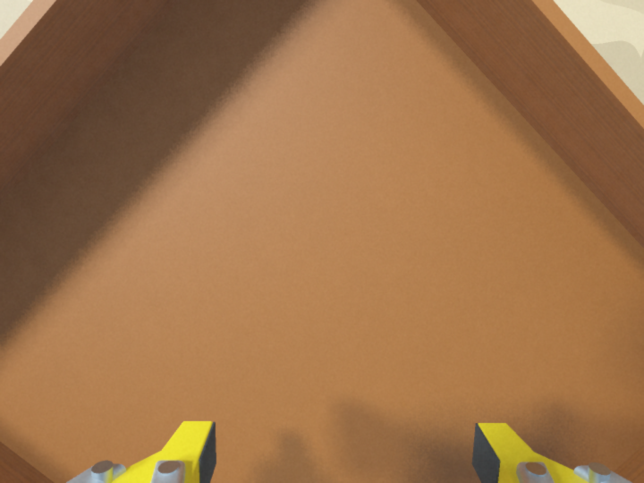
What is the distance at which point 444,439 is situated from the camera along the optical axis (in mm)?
198

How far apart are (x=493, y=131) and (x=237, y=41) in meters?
0.104

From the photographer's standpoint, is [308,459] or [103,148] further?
[308,459]

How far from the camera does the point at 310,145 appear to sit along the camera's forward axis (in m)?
0.176

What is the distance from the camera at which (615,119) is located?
0.134 meters

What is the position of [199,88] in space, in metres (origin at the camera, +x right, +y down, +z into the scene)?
(-0.046, -0.058, 0.172)

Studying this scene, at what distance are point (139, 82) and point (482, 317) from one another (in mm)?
165

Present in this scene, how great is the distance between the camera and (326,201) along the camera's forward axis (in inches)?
7.09

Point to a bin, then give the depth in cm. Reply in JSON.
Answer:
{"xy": [317, 238], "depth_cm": 18.2}

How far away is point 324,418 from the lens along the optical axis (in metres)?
0.194

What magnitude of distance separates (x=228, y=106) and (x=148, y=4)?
0.042 metres

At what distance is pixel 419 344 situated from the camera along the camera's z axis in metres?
0.191

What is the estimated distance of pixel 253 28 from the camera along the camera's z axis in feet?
0.555

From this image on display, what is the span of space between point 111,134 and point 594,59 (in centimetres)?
16.2

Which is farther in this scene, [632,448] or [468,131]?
[632,448]

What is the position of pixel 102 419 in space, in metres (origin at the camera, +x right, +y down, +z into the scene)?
(-0.092, 0.075, 0.191)

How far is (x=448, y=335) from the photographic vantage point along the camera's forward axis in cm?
19.1

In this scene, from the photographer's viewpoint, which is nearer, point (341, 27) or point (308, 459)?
point (341, 27)
